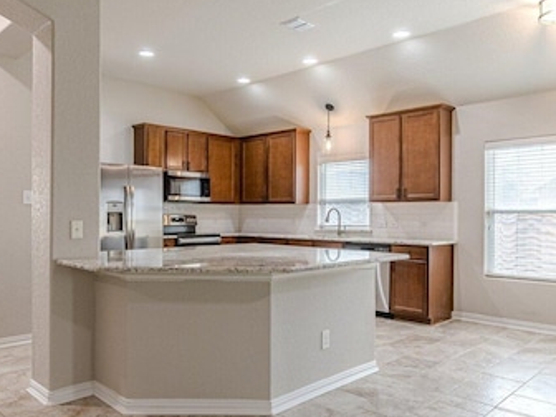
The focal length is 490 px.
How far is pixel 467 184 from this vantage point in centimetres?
589

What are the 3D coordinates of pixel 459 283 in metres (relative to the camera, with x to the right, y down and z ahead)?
(2.12, 0.89, 5.93)

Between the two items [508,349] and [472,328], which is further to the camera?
[472,328]

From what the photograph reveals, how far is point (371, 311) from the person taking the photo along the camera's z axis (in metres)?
3.88

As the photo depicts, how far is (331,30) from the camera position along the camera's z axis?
15.9 feet

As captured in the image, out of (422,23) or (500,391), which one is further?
(422,23)

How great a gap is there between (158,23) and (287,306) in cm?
305

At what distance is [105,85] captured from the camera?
6.36 meters

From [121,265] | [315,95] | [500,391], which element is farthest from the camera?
[315,95]

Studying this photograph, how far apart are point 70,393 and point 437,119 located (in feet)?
15.5

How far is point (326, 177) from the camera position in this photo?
728 centimetres

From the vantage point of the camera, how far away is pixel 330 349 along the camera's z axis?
11.4ft

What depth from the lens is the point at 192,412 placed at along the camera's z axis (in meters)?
2.93

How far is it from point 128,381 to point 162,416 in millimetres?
299

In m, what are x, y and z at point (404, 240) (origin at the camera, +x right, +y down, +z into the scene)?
(1.49, 0.39, 5.95)

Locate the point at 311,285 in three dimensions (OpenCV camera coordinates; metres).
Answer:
(0.22, 0.52, 3.29)

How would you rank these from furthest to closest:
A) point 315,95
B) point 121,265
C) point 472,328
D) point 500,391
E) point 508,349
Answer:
point 315,95 → point 472,328 → point 508,349 → point 500,391 → point 121,265

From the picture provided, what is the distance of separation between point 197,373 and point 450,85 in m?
4.29

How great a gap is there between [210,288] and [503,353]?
2969 mm

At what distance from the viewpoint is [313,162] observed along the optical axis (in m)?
7.36

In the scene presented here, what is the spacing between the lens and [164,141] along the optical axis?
22.0 ft

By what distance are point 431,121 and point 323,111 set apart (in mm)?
1562

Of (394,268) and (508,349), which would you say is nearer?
(508,349)
